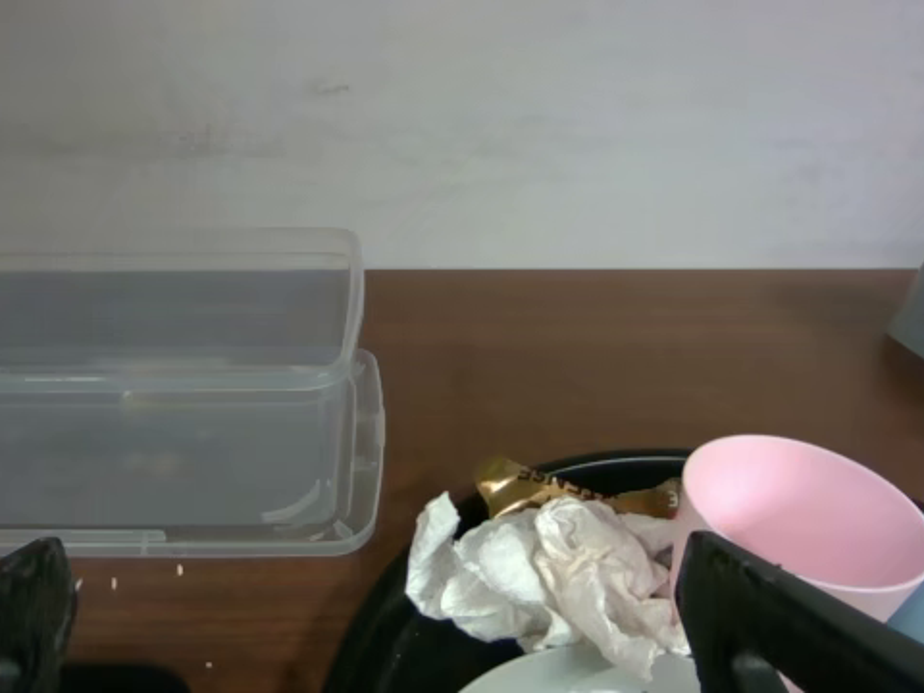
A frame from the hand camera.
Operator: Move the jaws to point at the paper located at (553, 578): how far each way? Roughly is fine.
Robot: Roughly 70 millimeters right and 123 millimeters down.
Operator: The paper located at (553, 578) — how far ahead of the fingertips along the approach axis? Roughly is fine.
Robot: Still 116 millimeters.
